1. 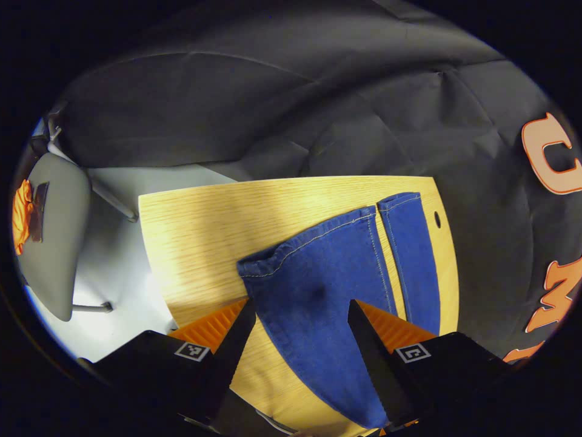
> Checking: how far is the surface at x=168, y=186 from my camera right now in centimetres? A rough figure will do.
80
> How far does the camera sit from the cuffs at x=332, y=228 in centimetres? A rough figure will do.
21
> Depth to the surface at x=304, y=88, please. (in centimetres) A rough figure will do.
46
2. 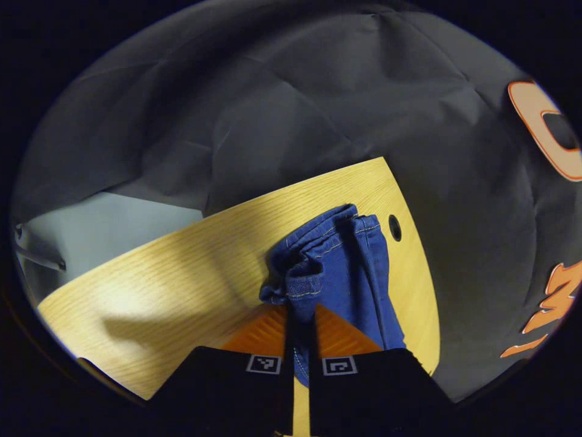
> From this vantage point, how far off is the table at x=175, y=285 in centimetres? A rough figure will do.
11
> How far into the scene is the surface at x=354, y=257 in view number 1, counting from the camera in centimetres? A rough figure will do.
22
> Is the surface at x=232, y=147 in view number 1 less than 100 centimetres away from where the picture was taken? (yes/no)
yes
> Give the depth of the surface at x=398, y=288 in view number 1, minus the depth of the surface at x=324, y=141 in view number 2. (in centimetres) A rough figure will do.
-20
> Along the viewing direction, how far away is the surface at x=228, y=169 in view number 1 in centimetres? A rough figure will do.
95
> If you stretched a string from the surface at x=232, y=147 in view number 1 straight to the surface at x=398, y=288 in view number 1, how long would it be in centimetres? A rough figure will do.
80
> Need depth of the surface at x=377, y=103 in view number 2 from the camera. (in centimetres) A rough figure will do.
33
